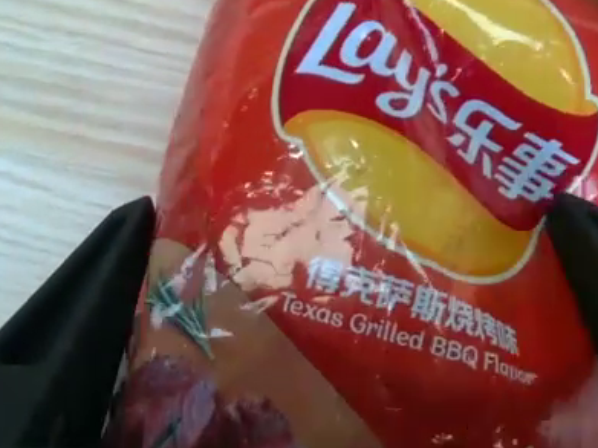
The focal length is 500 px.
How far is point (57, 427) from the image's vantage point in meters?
0.074

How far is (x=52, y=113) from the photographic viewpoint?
165 mm

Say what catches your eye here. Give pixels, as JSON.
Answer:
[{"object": "chips bag", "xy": [412, 220]}]

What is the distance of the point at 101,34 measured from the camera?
0.173m

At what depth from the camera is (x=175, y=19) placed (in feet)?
0.578

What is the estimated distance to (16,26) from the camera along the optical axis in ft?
0.566

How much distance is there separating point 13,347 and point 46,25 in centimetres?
13.4

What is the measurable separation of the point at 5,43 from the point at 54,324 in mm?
128

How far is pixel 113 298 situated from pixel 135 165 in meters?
0.078

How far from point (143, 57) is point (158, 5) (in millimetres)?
21

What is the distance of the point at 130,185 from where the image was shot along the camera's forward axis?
160 mm

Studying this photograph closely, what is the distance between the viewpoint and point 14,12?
17.4 cm

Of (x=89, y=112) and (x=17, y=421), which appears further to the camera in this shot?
(x=89, y=112)

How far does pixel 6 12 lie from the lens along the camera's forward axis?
0.174 m

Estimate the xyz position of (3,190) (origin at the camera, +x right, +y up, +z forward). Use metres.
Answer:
(-0.091, 0.010, 0.158)

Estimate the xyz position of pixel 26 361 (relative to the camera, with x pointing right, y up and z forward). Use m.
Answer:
(-0.043, -0.022, 0.080)
